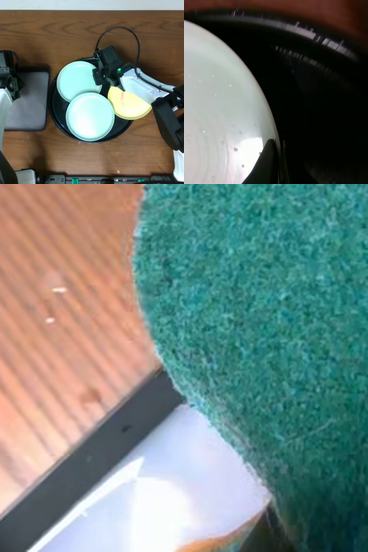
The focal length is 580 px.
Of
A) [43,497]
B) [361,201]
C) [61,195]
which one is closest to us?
[361,201]

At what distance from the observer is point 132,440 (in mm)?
213

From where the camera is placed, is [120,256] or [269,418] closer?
[269,418]

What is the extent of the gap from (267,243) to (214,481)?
0.150 metres

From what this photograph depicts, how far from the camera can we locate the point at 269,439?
0.076m

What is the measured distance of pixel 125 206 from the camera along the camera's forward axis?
0.222m

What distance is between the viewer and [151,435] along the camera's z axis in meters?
0.219

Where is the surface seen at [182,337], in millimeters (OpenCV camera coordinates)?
(0, -4, 80)

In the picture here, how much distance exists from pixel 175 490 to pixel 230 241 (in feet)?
0.502

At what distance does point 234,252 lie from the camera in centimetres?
7.6

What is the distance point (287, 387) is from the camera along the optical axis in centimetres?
7.5

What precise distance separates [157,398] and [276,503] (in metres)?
0.124

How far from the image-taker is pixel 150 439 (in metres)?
0.219

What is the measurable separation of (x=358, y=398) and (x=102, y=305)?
163 millimetres

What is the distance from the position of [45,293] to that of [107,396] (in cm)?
4.5

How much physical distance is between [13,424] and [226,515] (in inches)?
3.37

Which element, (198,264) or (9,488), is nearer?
(198,264)

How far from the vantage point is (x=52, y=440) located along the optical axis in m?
0.231

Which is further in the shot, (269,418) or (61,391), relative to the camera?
(61,391)

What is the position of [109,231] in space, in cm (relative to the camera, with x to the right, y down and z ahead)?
(-2.7, -5.1, 22.4)

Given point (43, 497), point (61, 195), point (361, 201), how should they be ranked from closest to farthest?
point (361, 201) < point (43, 497) < point (61, 195)

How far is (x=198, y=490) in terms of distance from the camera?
0.704 feet

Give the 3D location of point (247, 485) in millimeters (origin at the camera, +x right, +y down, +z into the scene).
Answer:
(23, 42, 210)
